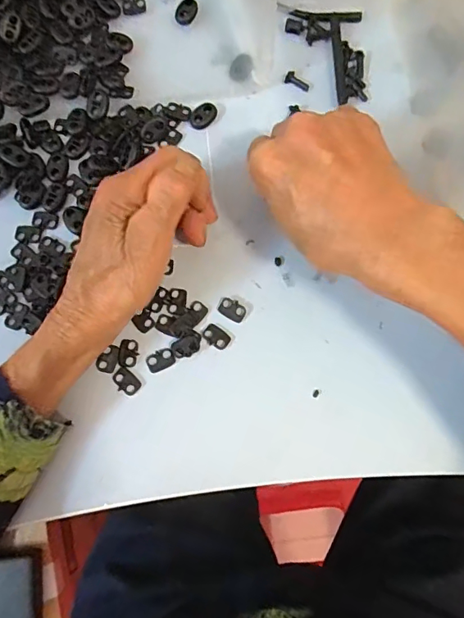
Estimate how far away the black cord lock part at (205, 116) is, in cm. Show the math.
Endpoints: (191, 126), (215, 106)
Physical size ≈ 2.3 cm
Size in the image = sqrt((215 - 191)^2 + (126 - 106)^2) = 31 px
Focal length ≈ 470 px
Depth = focal length * physical size / size in the image = 470 * 2.3 / 31 = 34.9 cm
